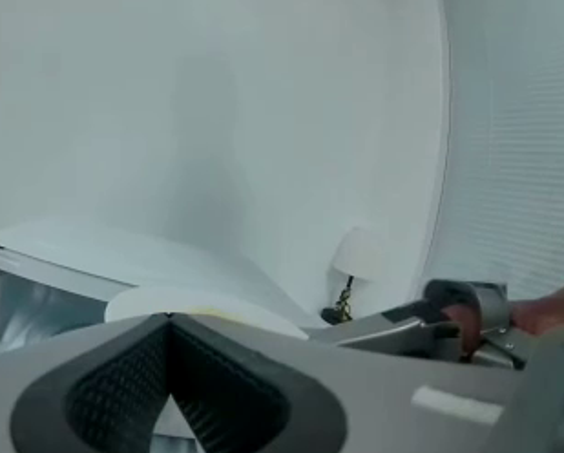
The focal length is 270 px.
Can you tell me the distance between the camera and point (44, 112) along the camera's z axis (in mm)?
466

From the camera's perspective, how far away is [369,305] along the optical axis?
1.15 metres

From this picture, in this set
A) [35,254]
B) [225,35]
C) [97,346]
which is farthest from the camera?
[225,35]

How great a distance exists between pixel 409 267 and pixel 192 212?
81.1 centimetres

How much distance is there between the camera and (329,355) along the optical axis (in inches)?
3.45

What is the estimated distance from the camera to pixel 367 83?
1115 millimetres

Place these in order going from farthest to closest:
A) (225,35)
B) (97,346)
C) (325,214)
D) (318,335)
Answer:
(325,214)
(225,35)
(318,335)
(97,346)

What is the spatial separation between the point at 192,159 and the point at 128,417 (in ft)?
2.44

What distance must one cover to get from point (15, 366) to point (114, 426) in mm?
36

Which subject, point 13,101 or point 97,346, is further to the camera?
point 13,101

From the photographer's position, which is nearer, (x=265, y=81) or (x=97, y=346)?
(x=97, y=346)

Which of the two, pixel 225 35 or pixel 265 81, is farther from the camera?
pixel 265 81

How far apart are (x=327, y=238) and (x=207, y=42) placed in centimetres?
81.4

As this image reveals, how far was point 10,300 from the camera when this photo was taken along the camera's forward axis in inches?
11.06

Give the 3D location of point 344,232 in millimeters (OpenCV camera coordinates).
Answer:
(247, 27, 1160)

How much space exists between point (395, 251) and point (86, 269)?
1.08 m

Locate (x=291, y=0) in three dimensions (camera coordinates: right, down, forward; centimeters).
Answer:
(9.4, -80.3, 84.3)

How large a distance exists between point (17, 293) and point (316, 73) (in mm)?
1093

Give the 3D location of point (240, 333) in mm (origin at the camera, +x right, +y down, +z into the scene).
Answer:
(-13, 38, 98)

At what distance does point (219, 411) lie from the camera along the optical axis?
0.09 m

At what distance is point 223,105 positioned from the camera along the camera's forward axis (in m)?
0.77

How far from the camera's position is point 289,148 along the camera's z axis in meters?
0.93

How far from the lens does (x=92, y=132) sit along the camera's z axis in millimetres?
556
